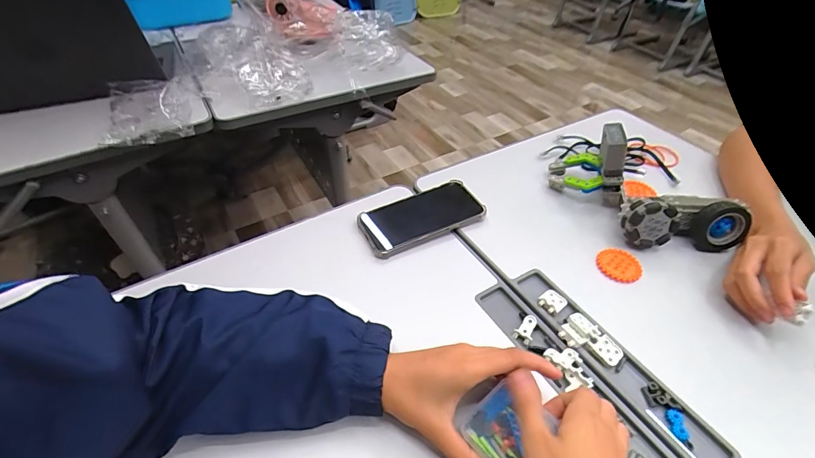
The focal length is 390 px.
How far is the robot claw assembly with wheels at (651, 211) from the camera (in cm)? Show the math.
Opposite edges: (556, 138), (727, 250)
True size: about 27.3 cm
Size in pixels = sqrt((727 - 556)^2 + (250 - 138)^2) = 204 px
Depth = focal length * true size / size in pixels = 390 * 27.3 / 204 = 52.2 cm
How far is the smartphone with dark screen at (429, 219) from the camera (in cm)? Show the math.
Opposite edges: (366, 239), (474, 196)
True size: about 15.8 cm
Size in pixels = sqrt((474 - 366)^2 + (239 - 196)^2) = 116 px
Depth = focal length * true size / size in pixels = 390 * 15.8 / 116 = 53.1 cm
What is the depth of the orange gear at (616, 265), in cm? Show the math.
Opposite edges: (596, 265), (641, 266)
True size: about 5.6 cm
Size in pixels = sqrt((641 - 596)^2 + (266 - 265)^2) = 45 px
Depth = focal length * true size / size in pixels = 390 * 5.6 / 45 = 48.5 cm
